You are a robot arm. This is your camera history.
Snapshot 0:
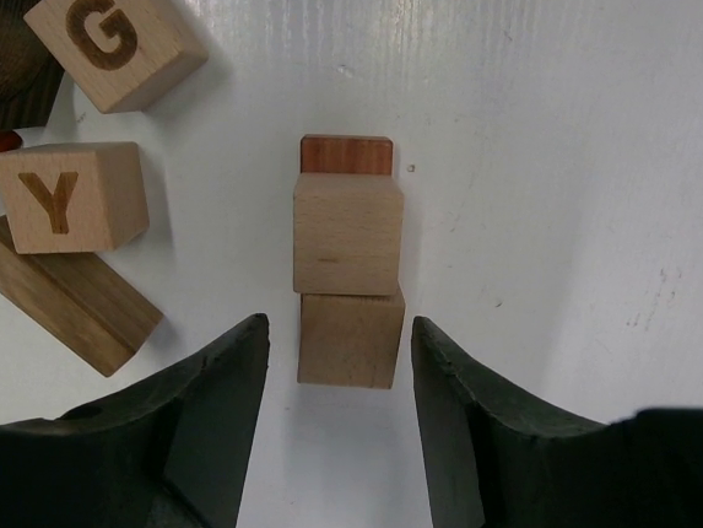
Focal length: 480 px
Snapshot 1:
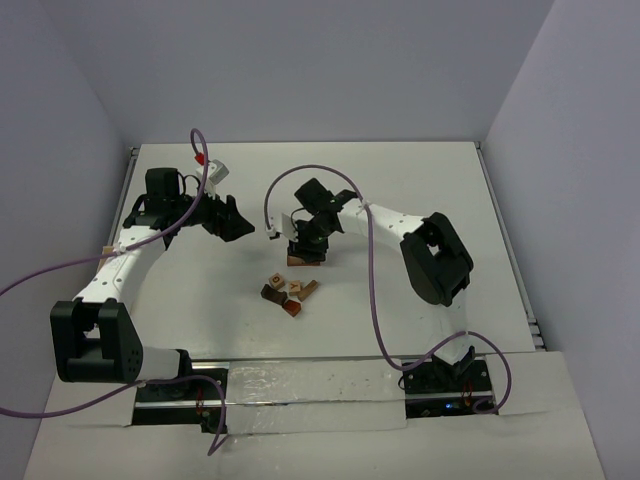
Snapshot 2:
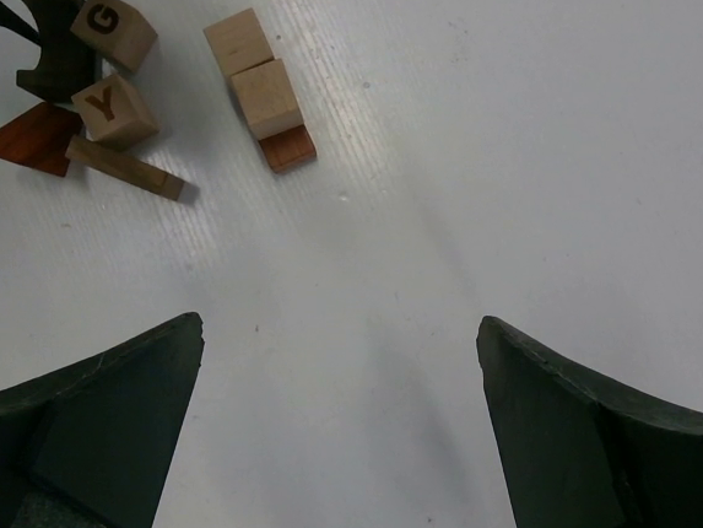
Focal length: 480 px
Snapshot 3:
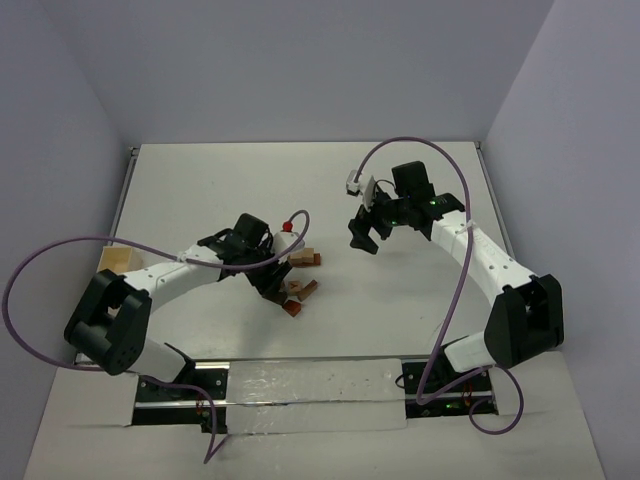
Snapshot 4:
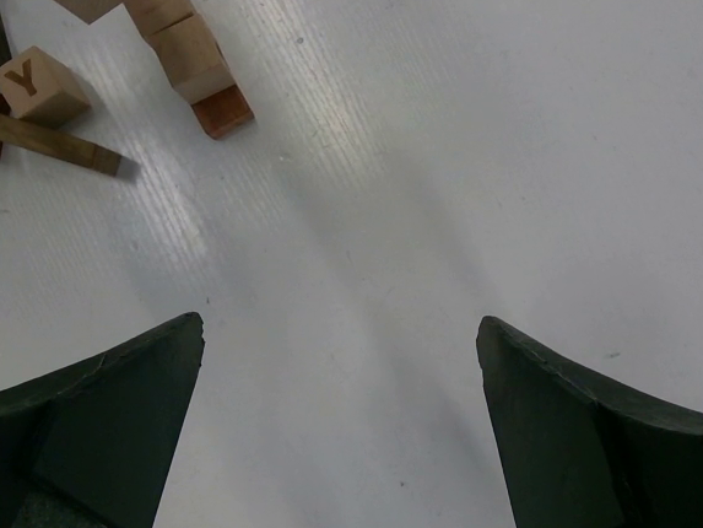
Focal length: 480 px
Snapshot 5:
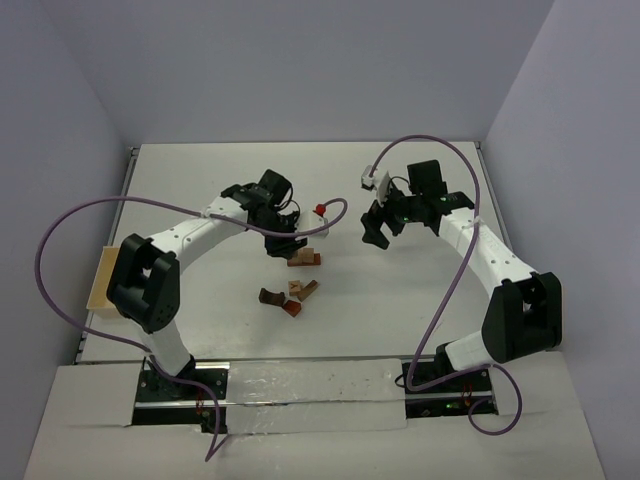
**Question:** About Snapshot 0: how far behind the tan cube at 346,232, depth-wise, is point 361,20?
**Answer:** 2.2 cm

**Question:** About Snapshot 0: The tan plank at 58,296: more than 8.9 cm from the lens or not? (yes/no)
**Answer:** Yes

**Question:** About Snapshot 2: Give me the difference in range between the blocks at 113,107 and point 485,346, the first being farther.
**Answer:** 13.6 cm

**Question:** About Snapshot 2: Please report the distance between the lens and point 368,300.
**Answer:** 30.3 cm

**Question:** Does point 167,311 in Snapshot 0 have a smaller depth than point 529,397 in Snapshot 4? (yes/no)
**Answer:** No

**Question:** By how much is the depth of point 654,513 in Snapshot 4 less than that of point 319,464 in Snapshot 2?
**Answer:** 24.1 cm

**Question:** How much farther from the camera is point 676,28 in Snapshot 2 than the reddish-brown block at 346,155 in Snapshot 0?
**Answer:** 14.9 cm

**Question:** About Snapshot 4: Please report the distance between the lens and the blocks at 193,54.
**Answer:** 24.9 cm

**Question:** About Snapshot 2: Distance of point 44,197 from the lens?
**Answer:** 30.5 cm

